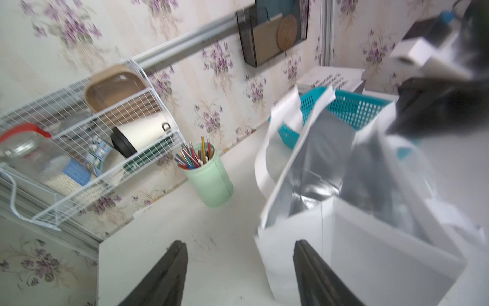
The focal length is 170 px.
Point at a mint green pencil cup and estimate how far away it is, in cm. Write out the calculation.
Pixel: (207, 177)
Opposite edges: (195, 189), (224, 169)
Size in pixels = √((224 − 195)² + (189 − 169)²) = 35 px
Physical size ≈ 9.5 cm
Depth = focal length × physical size ÷ size in pixels = 170 × 9.5 ÷ 35 = 46.1 cm
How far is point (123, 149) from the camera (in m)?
0.353
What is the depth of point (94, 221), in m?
0.553
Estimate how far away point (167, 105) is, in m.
0.556
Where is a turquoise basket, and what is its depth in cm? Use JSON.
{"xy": [355, 107], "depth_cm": 55.4}
